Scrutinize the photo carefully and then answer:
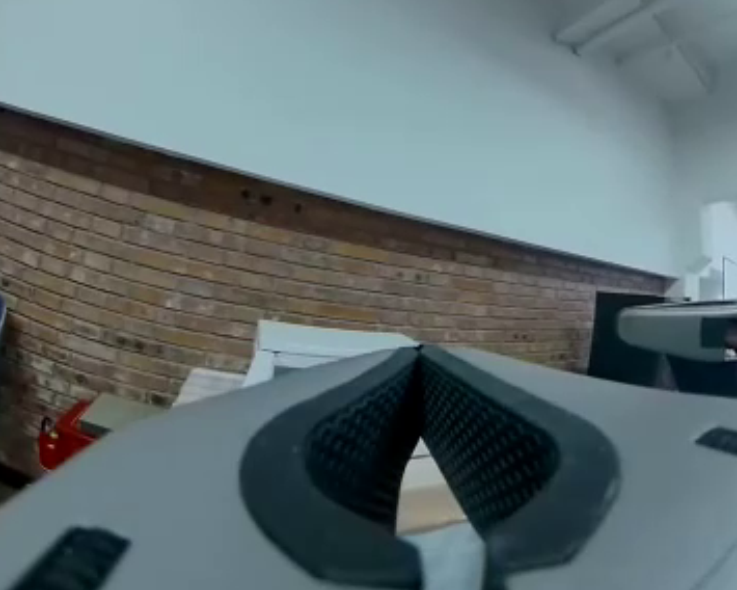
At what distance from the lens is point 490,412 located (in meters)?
0.083

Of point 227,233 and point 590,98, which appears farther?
point 590,98

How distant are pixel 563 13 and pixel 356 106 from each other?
1.888m

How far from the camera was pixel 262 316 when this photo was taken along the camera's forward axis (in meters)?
1.137

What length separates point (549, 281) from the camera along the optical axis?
63.92 inches

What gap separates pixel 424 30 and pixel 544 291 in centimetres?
151.5

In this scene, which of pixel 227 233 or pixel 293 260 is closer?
pixel 227 233

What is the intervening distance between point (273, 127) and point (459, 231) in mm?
909

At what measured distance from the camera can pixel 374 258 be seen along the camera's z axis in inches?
49.21

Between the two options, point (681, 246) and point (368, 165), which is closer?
point (368, 165)

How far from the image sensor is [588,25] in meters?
1.174

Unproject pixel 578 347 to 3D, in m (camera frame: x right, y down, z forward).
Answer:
(1.302, 0.406, 1.795)

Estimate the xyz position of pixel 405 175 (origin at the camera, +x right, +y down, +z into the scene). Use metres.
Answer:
(0.138, -0.448, 1.118)

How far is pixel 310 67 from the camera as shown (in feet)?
3.049

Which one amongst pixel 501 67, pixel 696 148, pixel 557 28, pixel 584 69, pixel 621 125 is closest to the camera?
pixel 501 67

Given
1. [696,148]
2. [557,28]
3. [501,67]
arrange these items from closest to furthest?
[501,67]
[557,28]
[696,148]

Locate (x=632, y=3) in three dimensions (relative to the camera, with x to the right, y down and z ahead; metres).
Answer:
(1.544, -1.591, 0.898)

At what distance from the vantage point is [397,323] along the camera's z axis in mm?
1319

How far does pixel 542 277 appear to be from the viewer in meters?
1.604

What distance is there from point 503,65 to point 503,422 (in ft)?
5.812

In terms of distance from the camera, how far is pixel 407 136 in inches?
43.26

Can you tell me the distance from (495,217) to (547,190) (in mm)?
421

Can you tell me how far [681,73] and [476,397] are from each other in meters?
3.662
